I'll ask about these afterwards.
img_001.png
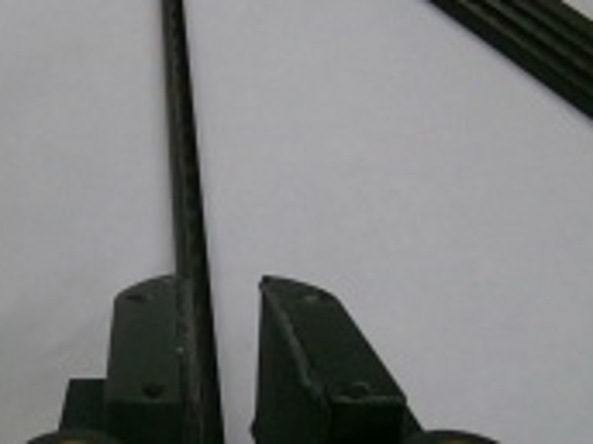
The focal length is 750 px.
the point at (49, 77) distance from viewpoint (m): 0.152
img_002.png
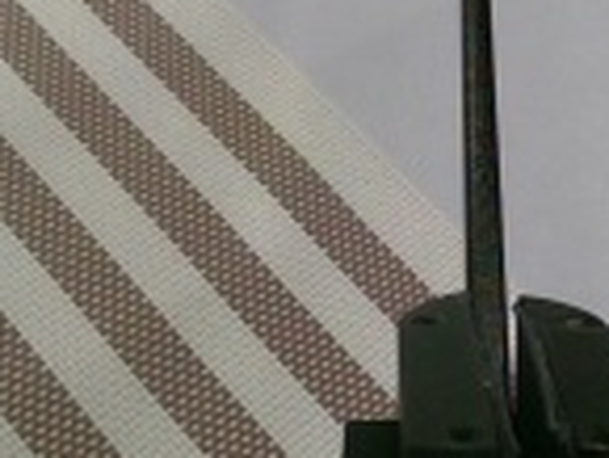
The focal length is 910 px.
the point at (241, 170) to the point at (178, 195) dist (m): 0.014
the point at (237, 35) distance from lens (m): 0.218
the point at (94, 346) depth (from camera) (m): 0.179
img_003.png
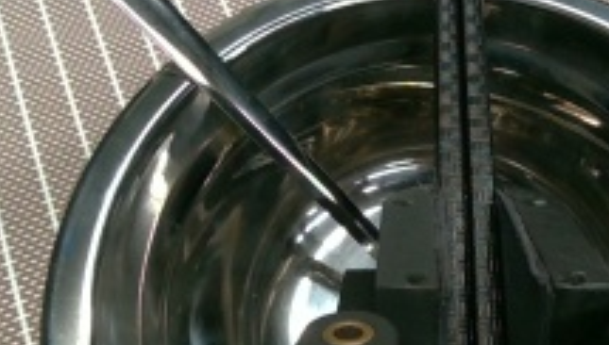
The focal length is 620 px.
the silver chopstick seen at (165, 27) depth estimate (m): 0.123
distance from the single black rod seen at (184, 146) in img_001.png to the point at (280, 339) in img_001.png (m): 0.071
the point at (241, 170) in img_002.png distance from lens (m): 0.200
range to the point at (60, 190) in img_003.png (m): 0.178
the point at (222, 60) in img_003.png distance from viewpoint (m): 0.126
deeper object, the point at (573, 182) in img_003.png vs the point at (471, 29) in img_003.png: point at (573, 182) in img_003.png
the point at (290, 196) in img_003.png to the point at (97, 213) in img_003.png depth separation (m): 0.031
